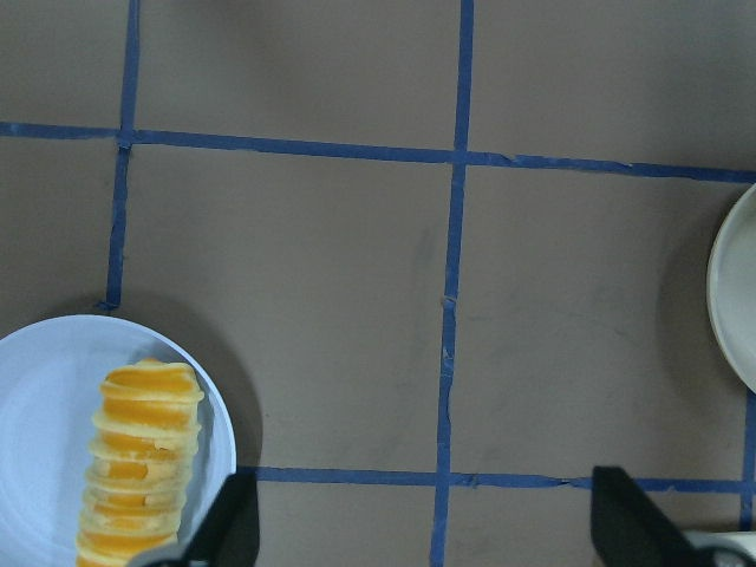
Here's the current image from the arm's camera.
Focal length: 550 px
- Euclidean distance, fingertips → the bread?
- 25.3 cm.
